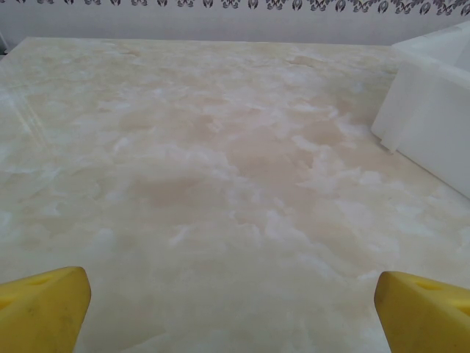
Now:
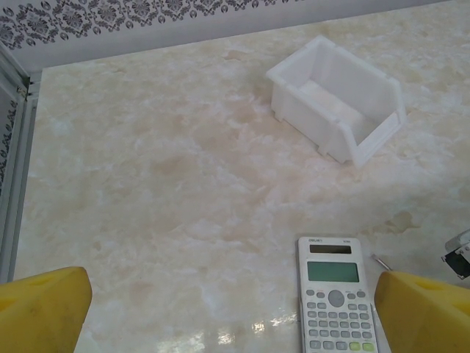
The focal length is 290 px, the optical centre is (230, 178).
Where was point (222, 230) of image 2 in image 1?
out of view
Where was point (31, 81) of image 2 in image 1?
[5, 52]
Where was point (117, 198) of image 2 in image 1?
[35, 237]
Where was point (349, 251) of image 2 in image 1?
out of view
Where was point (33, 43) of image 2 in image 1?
[22, 0]
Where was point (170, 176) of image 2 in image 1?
[165, 212]
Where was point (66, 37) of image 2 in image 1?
[70, 1]
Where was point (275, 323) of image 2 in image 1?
out of view
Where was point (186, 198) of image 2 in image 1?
[187, 267]
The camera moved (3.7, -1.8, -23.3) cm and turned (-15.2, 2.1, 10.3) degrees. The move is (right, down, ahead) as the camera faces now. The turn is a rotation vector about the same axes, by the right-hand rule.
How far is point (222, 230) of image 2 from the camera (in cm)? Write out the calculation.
Match in image 1: out of view, so can't triangulate
Depth ≈ 38.9 cm
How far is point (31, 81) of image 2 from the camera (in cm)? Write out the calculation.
Match in image 1: (5, 52)
Lens distortion: small
Without the rotation = (5, 52) rotated by (15.2, -2.1, -10.3) degrees = (-80, -5)
Disparity in x = -80 - 31 = -111 px
Pixels from centre = -80 - 230 = -310 px
Depth = (focal length * move right - pixels from centre * move ahead) / disparity = (290 * 3.7 - (-310) * (-23.3)) / (-111) = (1073 - 7223) / (-111) = -6150 / (-111) = 55.4 cm
